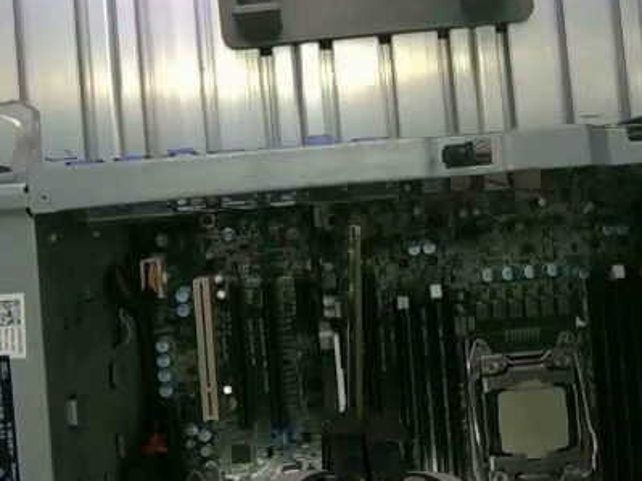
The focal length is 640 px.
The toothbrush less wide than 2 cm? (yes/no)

Toothbrush not visible

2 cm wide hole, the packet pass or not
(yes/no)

Not in this picture

square silver processor socket visible? (yes/no)

Yes

